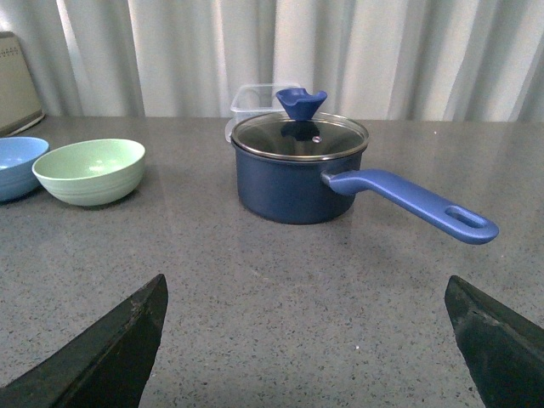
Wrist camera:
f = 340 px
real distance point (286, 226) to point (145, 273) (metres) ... 0.16
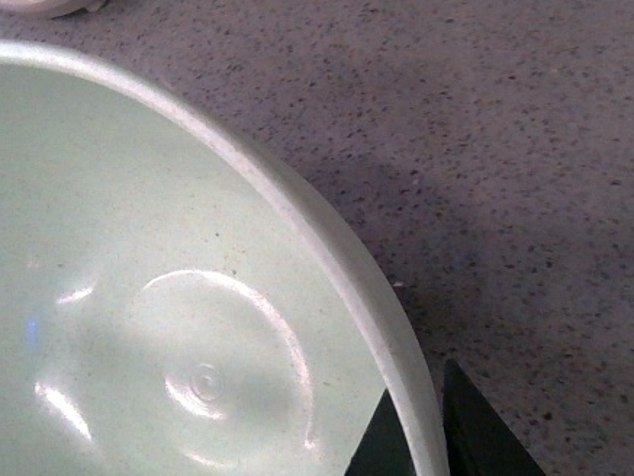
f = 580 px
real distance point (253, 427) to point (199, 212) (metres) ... 0.05
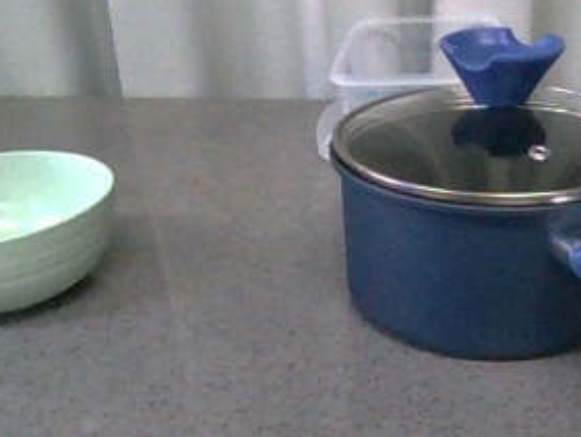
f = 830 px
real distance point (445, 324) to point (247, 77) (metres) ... 0.52
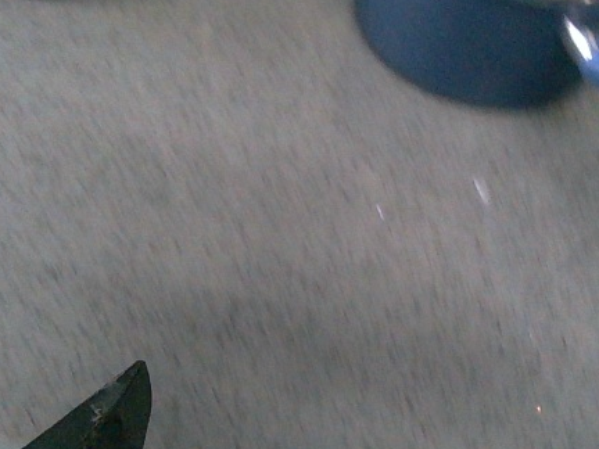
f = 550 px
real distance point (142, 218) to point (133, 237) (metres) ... 0.01
